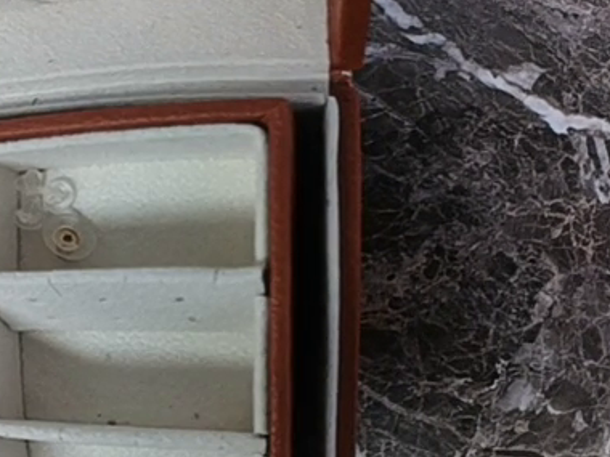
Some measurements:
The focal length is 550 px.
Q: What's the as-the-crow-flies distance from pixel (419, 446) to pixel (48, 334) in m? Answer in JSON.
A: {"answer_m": 0.109}
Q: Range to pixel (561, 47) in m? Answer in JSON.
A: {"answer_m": 0.156}
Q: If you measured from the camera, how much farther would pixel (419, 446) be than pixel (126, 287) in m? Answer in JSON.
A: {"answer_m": 0.069}
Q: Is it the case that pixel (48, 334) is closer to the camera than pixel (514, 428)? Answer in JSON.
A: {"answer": true}
